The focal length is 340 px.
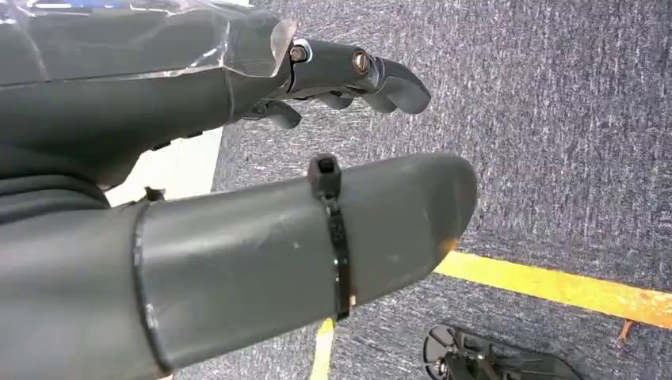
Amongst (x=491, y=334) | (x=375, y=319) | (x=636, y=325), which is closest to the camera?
(x=636, y=325)

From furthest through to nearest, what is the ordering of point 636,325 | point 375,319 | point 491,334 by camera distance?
1. point 375,319
2. point 491,334
3. point 636,325

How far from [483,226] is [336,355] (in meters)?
0.40

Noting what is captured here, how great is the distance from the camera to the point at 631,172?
44.5 cm

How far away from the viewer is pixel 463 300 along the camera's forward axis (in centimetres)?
55.4

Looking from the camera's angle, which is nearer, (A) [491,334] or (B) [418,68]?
(A) [491,334]

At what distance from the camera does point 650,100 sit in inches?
17.49

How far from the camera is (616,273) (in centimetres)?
44.0

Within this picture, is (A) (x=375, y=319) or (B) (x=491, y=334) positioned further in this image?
(A) (x=375, y=319)

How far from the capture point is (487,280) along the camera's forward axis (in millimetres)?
538

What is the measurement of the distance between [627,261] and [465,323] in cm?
23.8

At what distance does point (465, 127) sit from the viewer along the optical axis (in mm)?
596

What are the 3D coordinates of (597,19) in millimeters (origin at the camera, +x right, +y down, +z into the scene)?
(378, -255, 495)

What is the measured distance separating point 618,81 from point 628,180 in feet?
0.46

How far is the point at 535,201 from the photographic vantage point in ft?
1.68

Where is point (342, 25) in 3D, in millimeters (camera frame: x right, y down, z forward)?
(2, -400, 813)

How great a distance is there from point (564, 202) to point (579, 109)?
139mm

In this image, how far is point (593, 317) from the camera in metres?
0.45

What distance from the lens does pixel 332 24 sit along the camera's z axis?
83.4 cm

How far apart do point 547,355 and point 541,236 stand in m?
0.17

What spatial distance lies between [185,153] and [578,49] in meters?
1.03

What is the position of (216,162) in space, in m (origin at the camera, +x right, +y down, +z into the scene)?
(-0.396, -0.092, 1.071)

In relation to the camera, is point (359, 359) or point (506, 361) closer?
point (506, 361)
